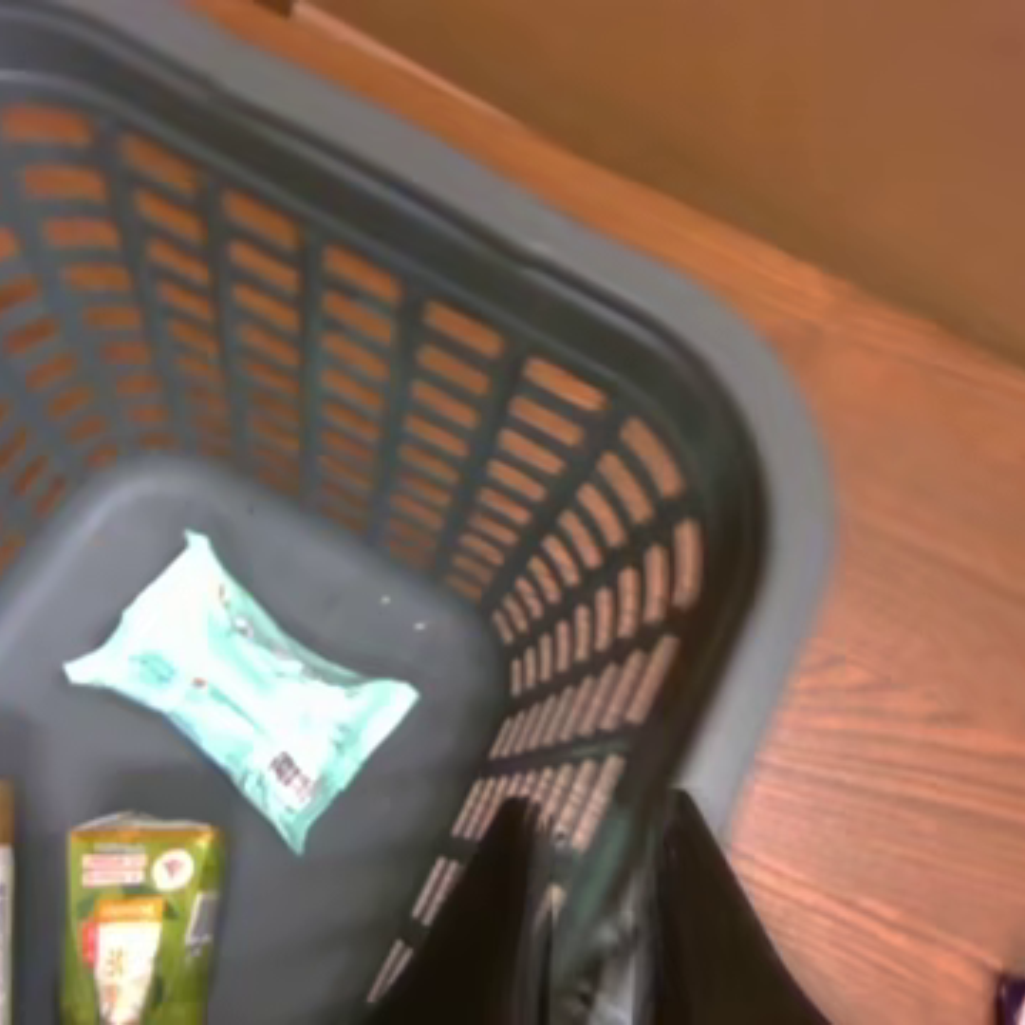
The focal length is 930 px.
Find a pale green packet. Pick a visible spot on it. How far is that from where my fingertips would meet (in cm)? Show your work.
Where the fingertips would meet: at (567, 842), depth ≈ 9.5 cm
Pale green packet: at (283, 716), depth ≈ 40.2 cm
Forward = object depth - fingertip depth = 40.2 - 9.5 = 30.7 cm
Right of the fingertips ≈ -12.7 cm
Down from the fingertips ≈ 5.4 cm
Straight-line distance = √(forward² + right² + down²) = √(30.7² + (-12.7)² + 5.4²) = 33.7 cm
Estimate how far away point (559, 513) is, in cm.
34.0
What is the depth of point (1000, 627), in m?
0.563
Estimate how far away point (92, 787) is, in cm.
39.8
